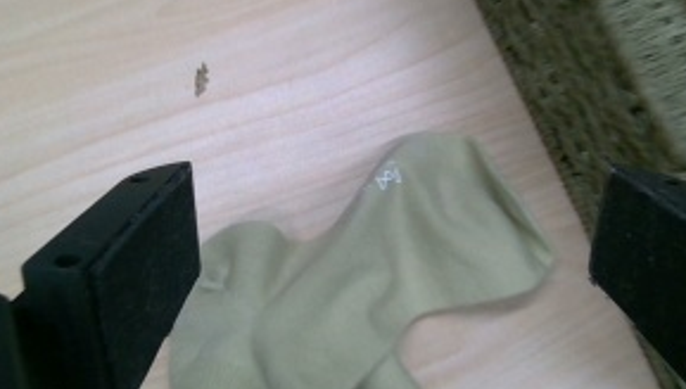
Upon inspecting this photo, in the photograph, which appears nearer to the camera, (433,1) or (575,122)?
(575,122)

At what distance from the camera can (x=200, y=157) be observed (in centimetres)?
22.8

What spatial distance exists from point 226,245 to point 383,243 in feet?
0.22

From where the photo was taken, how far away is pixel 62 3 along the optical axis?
0.24 meters

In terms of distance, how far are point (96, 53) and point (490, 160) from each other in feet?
0.61

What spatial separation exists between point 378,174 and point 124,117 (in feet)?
0.38

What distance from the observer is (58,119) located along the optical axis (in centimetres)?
23.2

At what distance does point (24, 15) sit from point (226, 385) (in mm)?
193

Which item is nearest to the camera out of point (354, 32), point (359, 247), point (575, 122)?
point (575, 122)

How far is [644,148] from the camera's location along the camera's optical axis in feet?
0.54

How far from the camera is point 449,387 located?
0.679 ft

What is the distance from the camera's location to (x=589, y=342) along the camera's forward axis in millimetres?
210

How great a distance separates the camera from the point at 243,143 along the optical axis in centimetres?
22.9

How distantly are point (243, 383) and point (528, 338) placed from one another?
11.6 cm

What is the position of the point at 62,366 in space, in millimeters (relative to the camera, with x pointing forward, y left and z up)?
(72, 38, -24)

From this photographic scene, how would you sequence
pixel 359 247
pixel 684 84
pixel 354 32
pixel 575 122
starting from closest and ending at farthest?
1. pixel 684 84
2. pixel 575 122
3. pixel 359 247
4. pixel 354 32

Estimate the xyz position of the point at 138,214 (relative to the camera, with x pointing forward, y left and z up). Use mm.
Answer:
(83, 33, -3)

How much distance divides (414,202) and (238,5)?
0.12 metres

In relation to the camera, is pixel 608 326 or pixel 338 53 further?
pixel 338 53

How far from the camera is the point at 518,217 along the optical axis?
21.9 cm

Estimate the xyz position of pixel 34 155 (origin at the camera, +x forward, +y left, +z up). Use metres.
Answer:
(0.229, 0.135, 0.017)

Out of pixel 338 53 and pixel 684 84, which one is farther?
pixel 338 53

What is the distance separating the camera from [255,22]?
242mm
